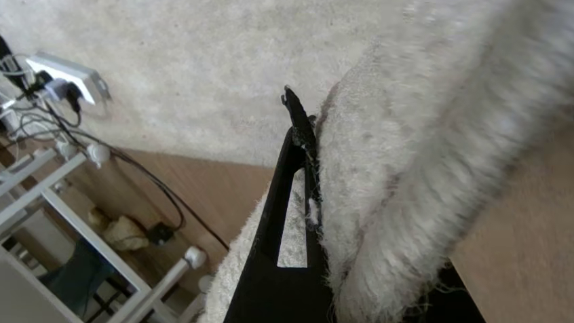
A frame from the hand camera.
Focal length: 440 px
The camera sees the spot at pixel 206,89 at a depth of 0.57m.
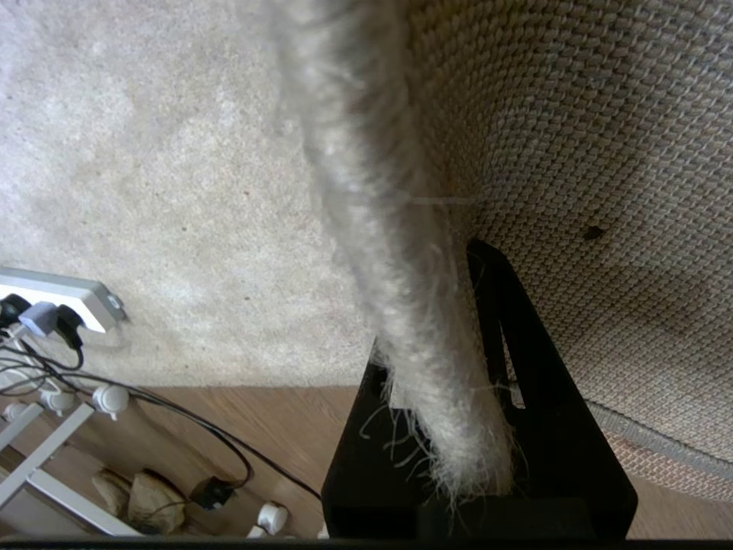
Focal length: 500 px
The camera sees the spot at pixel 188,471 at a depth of 1.00m.
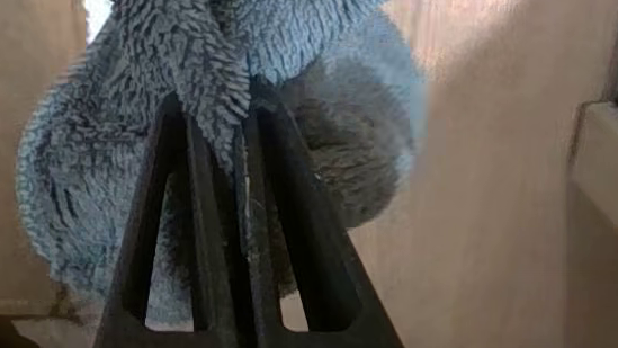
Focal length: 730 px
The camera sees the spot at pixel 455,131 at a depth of 0.51m.
